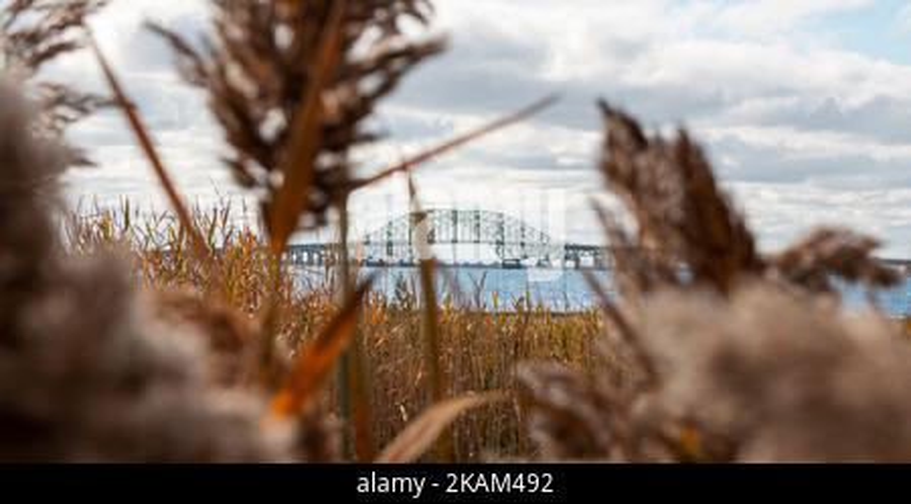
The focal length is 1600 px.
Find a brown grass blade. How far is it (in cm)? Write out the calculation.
Location: (430, 314)
Endpoints: (409, 173), (446, 460)
Size in pixels = √((446 − 409)² + (460 − 173)²) = 289 px
Actual size ≈ 40.0 cm
Depth = focal length × actual size / size in pixels = 1600 × 40.0 / 289 = 221.5 cm
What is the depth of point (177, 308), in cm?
200.3
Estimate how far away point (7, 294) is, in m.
1.763
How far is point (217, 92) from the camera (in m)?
1.947
